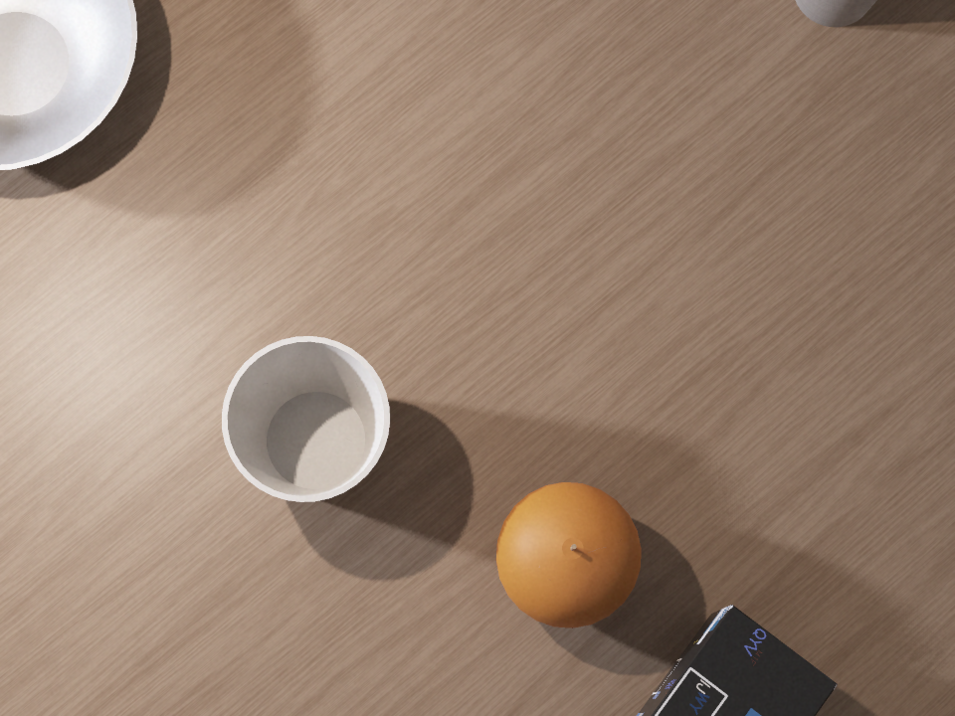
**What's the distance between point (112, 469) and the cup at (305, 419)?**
11.0 centimeters

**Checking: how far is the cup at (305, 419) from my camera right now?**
101.7 centimeters

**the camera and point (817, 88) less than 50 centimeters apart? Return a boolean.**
False

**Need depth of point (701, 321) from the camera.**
103.6 centimeters

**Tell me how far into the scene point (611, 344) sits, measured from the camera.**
103.2 centimeters

